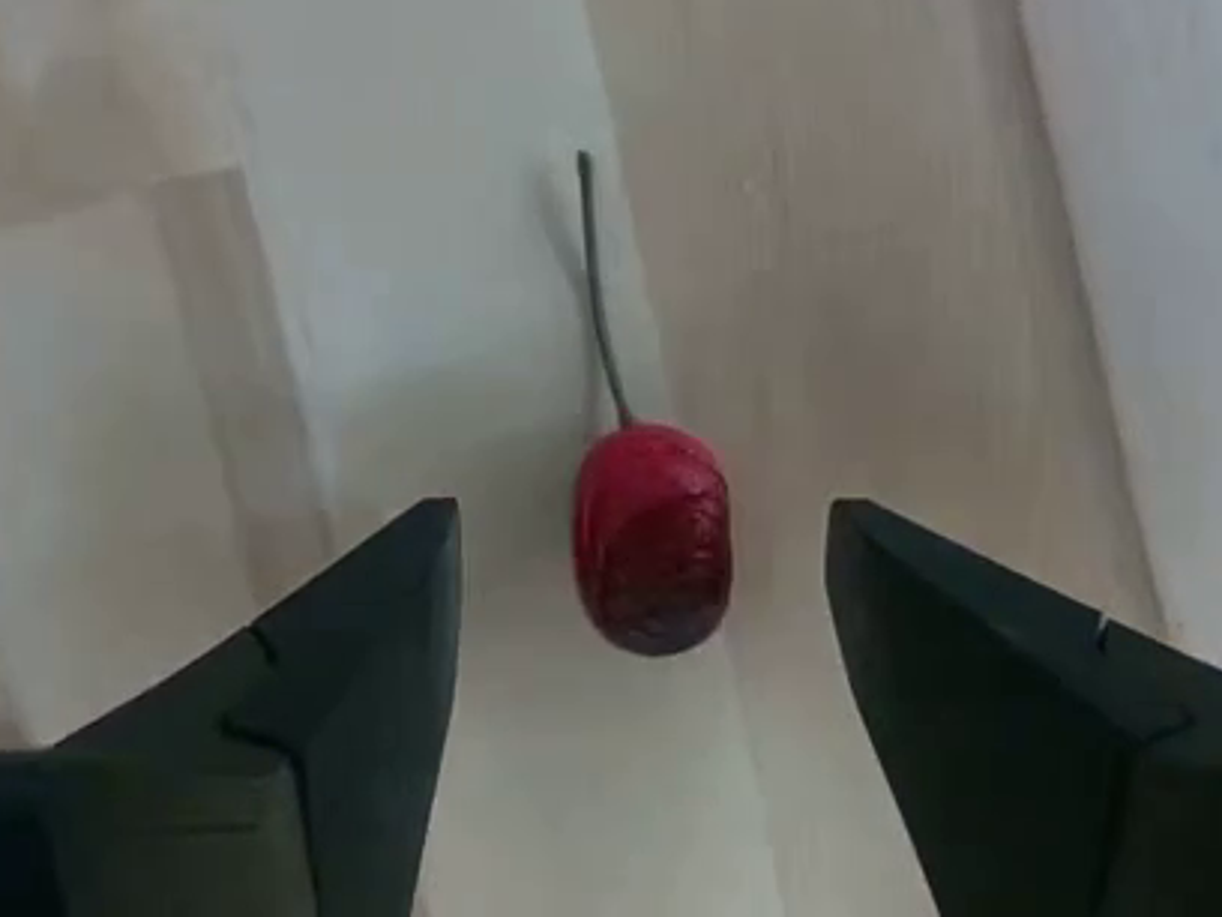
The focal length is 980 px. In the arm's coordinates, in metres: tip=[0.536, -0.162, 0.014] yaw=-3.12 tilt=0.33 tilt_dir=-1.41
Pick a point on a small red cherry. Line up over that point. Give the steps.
Small red cherry: at (651, 534)
Spot straight below the gripper: (672, 536)
Error right in the image ~ -0.002 m
Error up in the image ~ 0.001 m
Image right, in the arm's axes = (cos(yaw), sin(yaw)) = (cos(-3.12), sin(-3.12)) = (-1.000, -0.022)
Image up, in the arm's axes = (-sin(yaw), cos(yaw)) = (0.022, -1.000)
Move = error right * image right + error up * image up = -0.002 * (-1.000, -0.022) + 0.001 * (0.022, -1.000) = (0.002, -0.001) m
New position = tip + move = (0.536, -0.162) + (0.002, -0.001) = (0.538, -0.163) m
Distance to move = sqrt(0.002**2 + (-0.001)**2) = 0.002 m
Lined up before the move (within 0.02 m)? 0.002 < 0.02, so yes
